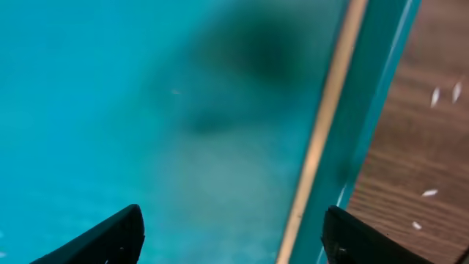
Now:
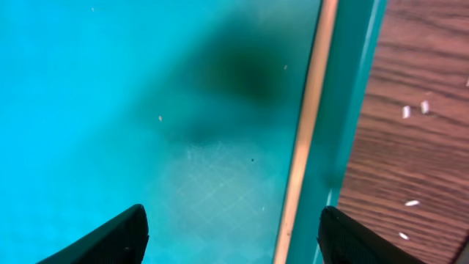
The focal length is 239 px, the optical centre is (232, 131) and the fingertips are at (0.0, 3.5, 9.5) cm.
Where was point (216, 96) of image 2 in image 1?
[230, 79]
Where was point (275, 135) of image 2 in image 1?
[290, 123]
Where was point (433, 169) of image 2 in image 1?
[457, 161]
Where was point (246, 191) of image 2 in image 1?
[255, 181]
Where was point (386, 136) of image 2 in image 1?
[410, 123]
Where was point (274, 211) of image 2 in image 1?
[285, 196]
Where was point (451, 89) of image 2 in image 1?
out of view
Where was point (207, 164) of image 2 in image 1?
[215, 152]
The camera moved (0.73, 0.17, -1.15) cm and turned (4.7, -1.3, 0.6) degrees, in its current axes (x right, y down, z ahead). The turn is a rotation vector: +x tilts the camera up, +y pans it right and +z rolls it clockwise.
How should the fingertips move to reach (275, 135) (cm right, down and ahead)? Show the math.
Same point in image 1: (290, 123)
Lens distortion: small
With the camera's turn undone = (290, 123) rotated by (-4.7, 1.3, -0.6) degrees = (296, 142)
Shift in x = 296 − 275 = 21 px
Pixels from centre = 296 − 232 = 64 px
Depth = (focal length × move right − pixels from centre × move ahead) ÷ shift = (239 × 0.73 − 64 × (-1.15)) ÷ 21 = (174.47 − (-73.6)) ÷ 21 = 248.07 ÷ 21 = 11.8 cm
Right of the camera = (x − centre x) × depth ÷ focal length = (275 − 232) × 11.8 ÷ 239 = 2.1 cm
Down from the camera = (y − centre y) × depth ÷ focal length = (135 − 131) × 11.8 ÷ 239 = 0.2 cm
From the fingertips = (right, down, depth) − fingertips = (2.1, 0.2, 11.8) − (0.0, 3.5, 9.5) = (2.1, -3.3, 2.3) cm
Would the fingertips close on that exact spot? no
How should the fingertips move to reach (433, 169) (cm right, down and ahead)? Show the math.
Same point in image 1: (457, 161)
Lens distortion: small
With the camera's turn undone = (457, 161) rotated by (-4.7, 1.3, -0.6) degrees = (471, 180)
Shift in x = 471 − 433 = 38 px
Pixels from centre = 471 − 232 = 239 px
Depth = (focal length × move right − pixels from centre × move ahead) ÷ shift = (239 × 0.73 − 239 × (-1.15)) ÷ 38 = (174.47 − (-274.85)) ÷ 38 = 449.32 ÷ 38 = 11.8 cm
Right of the camera ≈ 10.1 cm
Down from the camera ≈ 1.9 cm
From the fingertips = (right, down, depth) − fingertips = (10.1, 1.9, 11.8) − (0.0, 3.5, 9.5) = (10.1, -1.6, 2.3) cm
Would the fingertips close on that exact spot? no
